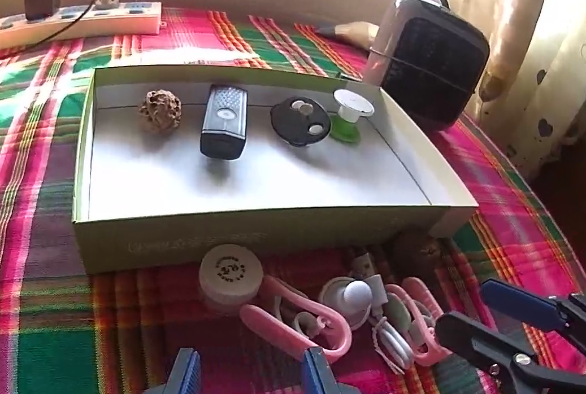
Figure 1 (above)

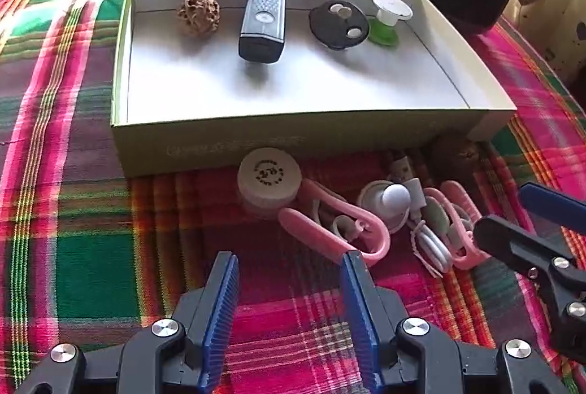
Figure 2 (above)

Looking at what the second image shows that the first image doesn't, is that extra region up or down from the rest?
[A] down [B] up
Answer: [A]
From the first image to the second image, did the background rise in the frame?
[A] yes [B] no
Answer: [A]
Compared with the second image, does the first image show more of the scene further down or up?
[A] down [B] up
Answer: [B]
